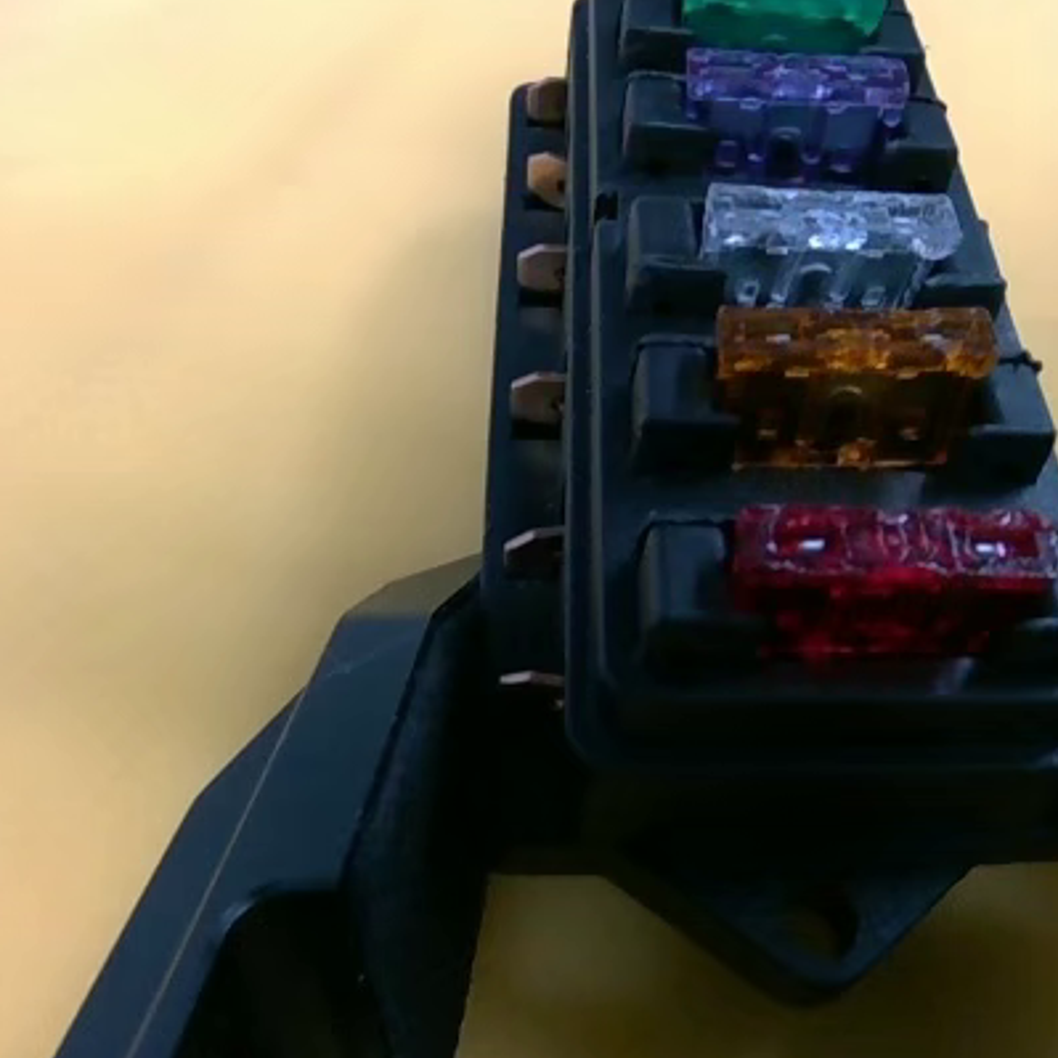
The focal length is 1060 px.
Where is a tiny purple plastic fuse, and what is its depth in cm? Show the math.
Pixel: (796, 117)
Edges: (688, 111), (899, 121)
Size in pixels = sqrt((899 - 688)**2 + (121 - 111)**2) = 211 px
Actual size ~ 2.0 cm
Distance from the camera = focal length * actual size / size in pixels = 1060 * 2.0 / 211 = 10.0 cm
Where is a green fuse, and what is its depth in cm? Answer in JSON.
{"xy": [738, 3], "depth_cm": 10.7}
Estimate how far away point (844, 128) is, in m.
0.098
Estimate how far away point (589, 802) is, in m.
0.070
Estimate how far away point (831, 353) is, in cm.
7.3
